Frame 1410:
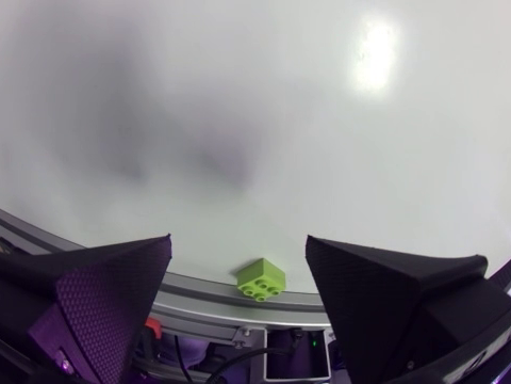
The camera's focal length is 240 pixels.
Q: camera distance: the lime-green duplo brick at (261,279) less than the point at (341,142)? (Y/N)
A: N
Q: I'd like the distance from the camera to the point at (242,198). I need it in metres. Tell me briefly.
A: Somewhere near 0.171 m.
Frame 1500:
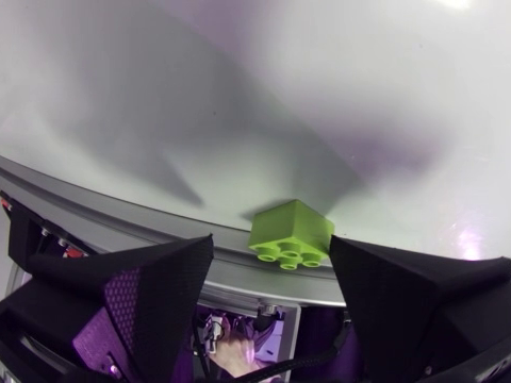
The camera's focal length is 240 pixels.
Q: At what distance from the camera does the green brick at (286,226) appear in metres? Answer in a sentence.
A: The camera is 0.107 m from the green brick at (286,226).
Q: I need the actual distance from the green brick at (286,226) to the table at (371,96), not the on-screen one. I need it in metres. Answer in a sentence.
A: It comes to 0.067 m.
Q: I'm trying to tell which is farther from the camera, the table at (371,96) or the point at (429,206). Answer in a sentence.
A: My answer is the point at (429,206).
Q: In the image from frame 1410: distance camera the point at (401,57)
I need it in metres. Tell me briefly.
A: About 0.112 m from the camera.
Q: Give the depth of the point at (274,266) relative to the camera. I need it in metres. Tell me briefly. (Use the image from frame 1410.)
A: 0.214 m.
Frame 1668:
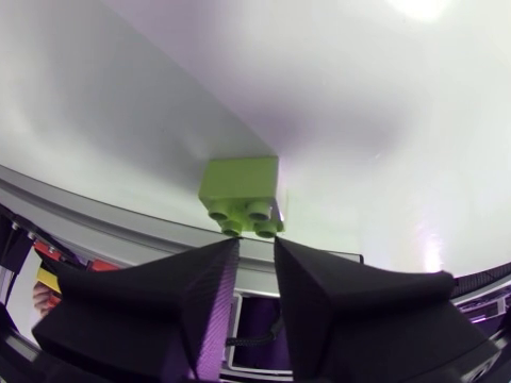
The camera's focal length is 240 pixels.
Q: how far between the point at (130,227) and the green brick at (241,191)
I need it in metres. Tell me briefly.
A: Around 0.113 m.
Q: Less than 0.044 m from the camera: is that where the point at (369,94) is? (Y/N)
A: N
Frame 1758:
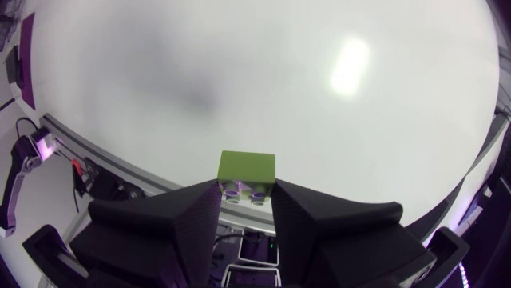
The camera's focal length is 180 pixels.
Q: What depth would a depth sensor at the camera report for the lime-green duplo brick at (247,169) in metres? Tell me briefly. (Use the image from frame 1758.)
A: Estimated at 0.102 m.
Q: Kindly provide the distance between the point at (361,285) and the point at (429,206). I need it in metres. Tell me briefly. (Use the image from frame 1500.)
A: Just about 0.053 m.
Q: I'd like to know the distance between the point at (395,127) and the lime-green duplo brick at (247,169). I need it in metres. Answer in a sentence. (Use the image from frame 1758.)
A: That's roughly 0.236 m.
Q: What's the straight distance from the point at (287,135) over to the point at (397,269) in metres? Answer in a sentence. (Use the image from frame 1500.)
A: I'd say 0.055 m.
